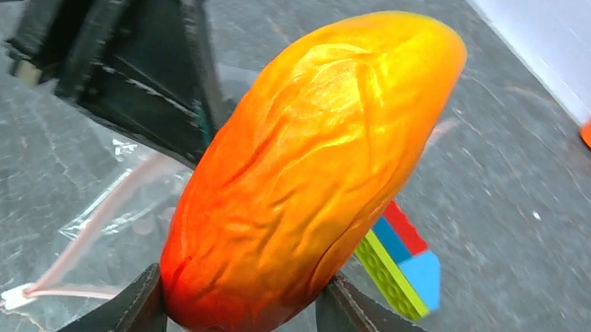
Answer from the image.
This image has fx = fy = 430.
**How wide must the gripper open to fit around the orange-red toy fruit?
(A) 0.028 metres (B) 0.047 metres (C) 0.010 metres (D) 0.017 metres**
(B)

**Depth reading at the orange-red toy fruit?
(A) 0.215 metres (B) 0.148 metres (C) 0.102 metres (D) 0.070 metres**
(C)

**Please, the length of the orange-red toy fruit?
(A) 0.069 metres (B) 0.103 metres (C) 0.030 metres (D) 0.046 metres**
(B)

